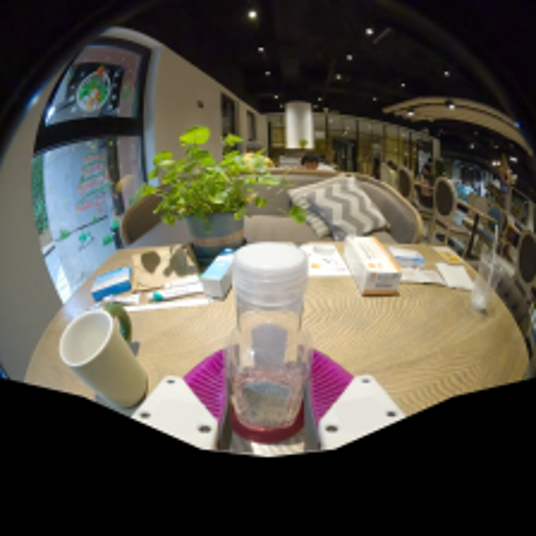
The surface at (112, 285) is 1.0 in above the work surface.
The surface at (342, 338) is 0.0 in above the work surface.
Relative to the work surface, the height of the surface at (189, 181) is 7.4 in.
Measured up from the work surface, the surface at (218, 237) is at 2.5 in.
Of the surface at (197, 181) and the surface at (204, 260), the surface at (197, 181) is higher.
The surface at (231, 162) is 8.5 in above the work surface.
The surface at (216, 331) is 0.0 in above the work surface.
